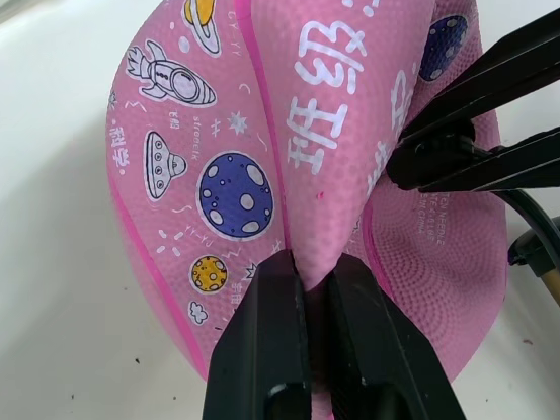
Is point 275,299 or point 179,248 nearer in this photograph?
point 275,299

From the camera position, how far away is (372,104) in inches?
2.86

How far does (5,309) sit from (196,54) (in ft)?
0.638

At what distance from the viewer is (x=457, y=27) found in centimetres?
14.3

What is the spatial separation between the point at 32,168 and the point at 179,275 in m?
0.179

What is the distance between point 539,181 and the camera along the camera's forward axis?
11.5 cm

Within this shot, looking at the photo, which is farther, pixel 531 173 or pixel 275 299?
pixel 531 173

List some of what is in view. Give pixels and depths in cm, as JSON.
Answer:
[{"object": "pink ball", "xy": [247, 131], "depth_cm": 11.5}]

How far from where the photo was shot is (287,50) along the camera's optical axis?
7.3cm

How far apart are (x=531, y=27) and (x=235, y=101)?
0.094 metres

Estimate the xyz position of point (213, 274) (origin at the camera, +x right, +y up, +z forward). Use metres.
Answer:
(-0.022, -0.022, 0.131)

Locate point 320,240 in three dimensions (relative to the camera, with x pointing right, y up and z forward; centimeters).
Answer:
(0.7, -0.6, 7.4)

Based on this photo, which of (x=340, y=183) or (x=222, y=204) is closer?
(x=340, y=183)

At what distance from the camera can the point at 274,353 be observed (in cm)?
6.1

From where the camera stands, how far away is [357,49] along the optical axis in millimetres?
72

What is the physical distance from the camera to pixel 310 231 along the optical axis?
0.074 metres

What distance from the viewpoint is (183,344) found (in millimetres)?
143

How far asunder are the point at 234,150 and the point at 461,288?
0.296 feet
